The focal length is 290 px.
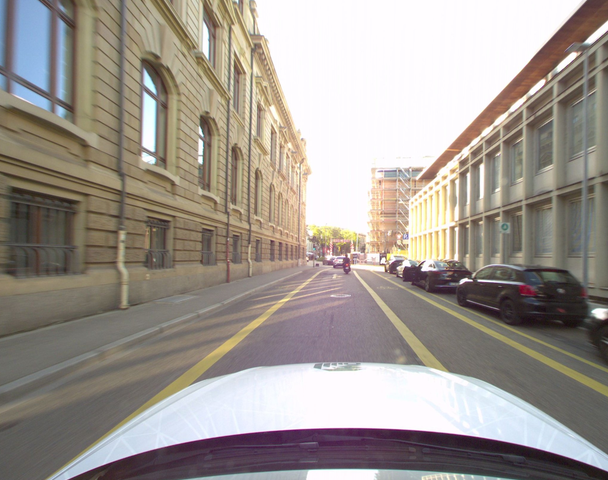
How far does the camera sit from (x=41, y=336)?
18.0 ft

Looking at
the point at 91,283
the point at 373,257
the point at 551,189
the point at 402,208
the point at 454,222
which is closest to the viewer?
the point at 91,283

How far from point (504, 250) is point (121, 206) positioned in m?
16.7

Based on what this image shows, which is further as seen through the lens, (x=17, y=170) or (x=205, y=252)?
(x=205, y=252)

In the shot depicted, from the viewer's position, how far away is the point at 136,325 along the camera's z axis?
638cm

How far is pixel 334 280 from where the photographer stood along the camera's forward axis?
1792 cm

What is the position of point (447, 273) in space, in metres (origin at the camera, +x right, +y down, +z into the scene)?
(5.82, 1.35, 11.00)

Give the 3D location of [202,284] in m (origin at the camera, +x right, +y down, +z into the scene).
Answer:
(-4.13, 1.82, 12.30)

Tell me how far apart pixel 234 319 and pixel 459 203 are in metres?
19.1

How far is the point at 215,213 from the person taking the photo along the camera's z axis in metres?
14.2

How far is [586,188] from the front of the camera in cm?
892

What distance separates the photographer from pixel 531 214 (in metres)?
12.4

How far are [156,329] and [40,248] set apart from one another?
275 cm

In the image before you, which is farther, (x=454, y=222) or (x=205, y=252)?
(x=454, y=222)

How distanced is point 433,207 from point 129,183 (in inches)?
968

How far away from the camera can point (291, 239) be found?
35328 mm

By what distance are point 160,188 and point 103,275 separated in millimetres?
3742

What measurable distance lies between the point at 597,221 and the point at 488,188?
26.9 feet

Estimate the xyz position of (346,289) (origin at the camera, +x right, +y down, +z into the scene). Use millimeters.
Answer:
(1975, 2224, 12898)

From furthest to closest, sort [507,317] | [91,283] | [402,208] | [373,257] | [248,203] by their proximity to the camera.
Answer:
[402,208], [373,257], [248,203], [91,283], [507,317]

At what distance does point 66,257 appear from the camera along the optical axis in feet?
23.5

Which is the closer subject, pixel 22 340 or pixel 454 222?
pixel 22 340

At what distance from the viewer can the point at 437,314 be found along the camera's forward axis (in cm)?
729
